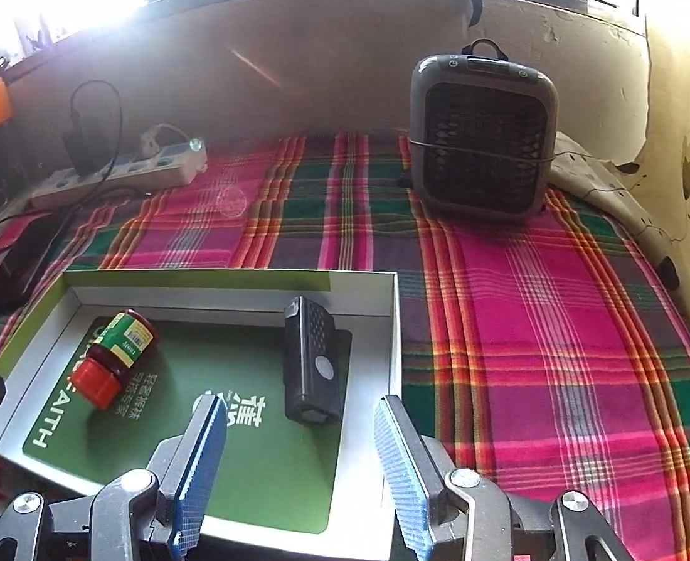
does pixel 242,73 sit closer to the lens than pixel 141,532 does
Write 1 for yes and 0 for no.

0

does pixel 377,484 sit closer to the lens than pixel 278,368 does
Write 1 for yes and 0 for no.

1

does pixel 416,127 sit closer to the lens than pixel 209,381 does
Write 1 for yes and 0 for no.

0

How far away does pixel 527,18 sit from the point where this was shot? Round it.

13 inches.

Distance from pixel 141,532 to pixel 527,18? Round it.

21 inches.

